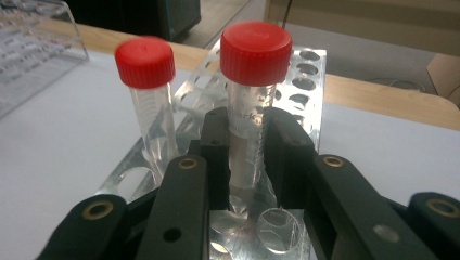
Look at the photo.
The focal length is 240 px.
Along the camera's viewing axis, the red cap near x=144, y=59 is 8.3 cm out.
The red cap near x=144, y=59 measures 2.0 cm across.
